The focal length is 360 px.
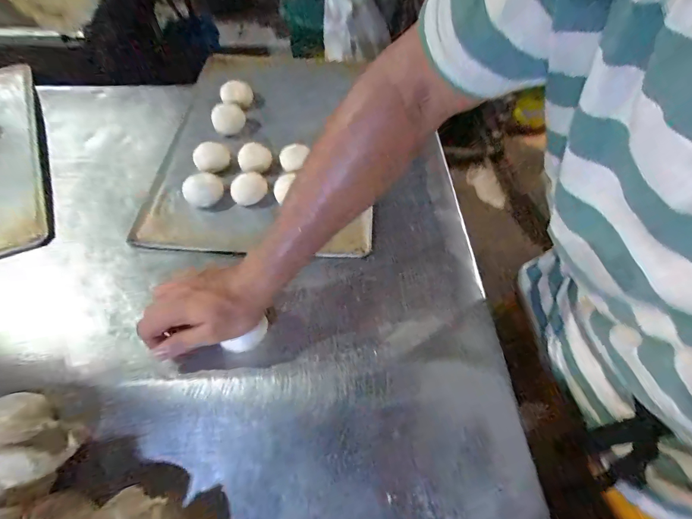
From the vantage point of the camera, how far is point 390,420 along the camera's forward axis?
0.370 meters

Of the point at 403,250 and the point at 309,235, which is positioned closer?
the point at 309,235

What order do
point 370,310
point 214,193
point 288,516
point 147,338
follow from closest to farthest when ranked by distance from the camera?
point 288,516
point 147,338
point 370,310
point 214,193

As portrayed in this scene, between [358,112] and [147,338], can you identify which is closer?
[358,112]

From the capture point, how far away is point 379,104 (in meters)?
0.322

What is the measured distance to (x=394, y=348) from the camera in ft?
1.348

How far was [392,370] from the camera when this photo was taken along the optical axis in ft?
1.298

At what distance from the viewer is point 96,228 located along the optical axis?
0.500 meters

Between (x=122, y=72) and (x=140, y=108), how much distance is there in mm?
664

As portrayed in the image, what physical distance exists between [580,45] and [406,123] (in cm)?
13.6

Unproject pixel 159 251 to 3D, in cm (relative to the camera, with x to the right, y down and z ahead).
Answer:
(-24.6, -1.0, 49.4)

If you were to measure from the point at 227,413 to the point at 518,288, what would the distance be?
1.550 ft

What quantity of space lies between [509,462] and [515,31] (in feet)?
1.179

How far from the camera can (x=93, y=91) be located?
2.248ft

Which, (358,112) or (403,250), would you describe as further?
(403,250)

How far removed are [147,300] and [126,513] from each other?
0.743 ft

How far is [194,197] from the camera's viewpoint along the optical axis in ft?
1.725

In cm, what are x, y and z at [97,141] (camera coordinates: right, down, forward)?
(-39.8, -18.9, 60.4)

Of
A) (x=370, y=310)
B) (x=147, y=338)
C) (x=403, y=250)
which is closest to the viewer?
(x=147, y=338)

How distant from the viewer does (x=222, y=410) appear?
37.3 cm

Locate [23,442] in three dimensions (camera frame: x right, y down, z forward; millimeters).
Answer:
(-274, 157, 322)

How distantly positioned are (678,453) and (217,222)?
1.946 ft

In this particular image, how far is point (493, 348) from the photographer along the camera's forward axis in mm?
404
